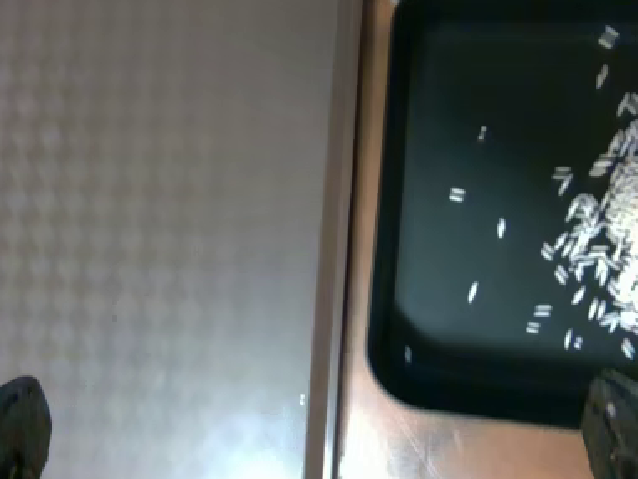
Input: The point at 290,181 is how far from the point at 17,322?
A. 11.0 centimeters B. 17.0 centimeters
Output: B
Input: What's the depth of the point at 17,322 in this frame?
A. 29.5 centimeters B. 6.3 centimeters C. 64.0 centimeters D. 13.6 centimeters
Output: A
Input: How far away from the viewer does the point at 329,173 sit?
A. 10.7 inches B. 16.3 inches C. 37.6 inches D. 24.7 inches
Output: A
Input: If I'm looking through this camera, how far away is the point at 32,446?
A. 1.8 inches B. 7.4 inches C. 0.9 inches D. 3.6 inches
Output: D
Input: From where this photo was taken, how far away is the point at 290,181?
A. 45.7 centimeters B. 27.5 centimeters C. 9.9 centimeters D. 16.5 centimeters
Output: B
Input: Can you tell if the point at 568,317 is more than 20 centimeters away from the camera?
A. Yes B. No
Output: A
